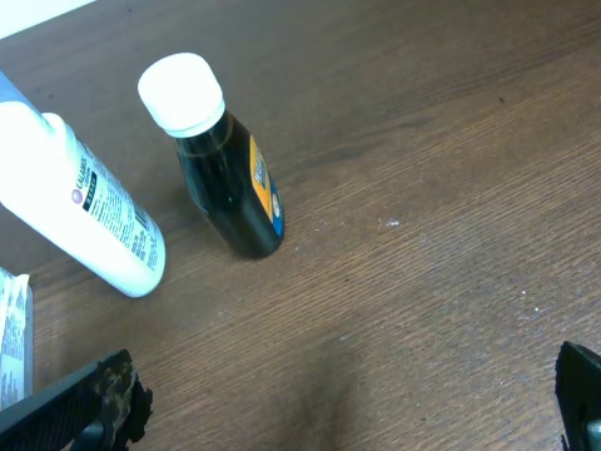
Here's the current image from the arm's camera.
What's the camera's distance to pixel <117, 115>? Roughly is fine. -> 36 centimeters.
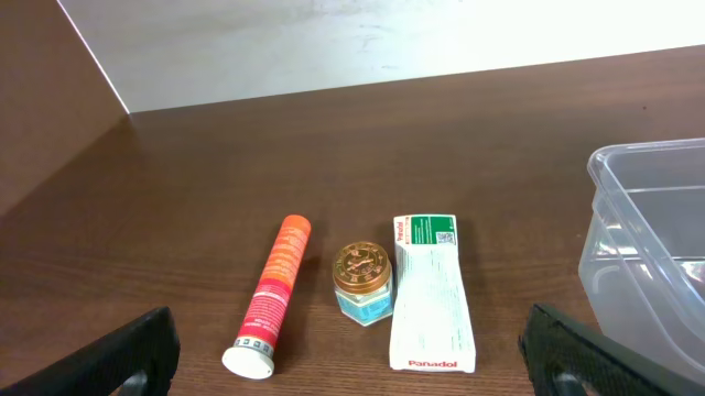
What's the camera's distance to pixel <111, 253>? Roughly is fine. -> 38 centimeters.
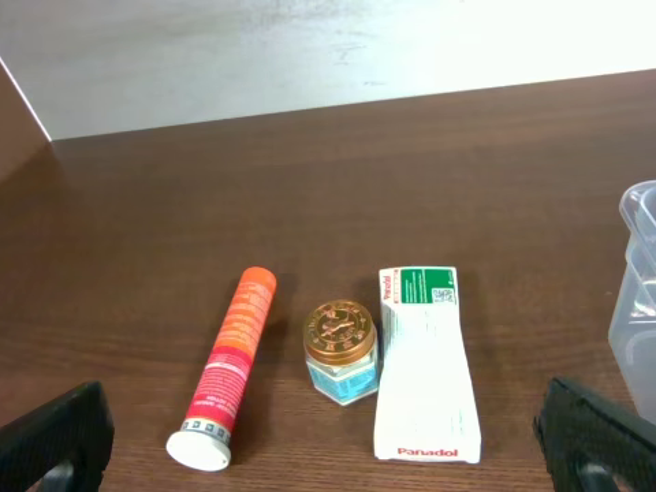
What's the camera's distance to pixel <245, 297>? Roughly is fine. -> 31 centimeters.
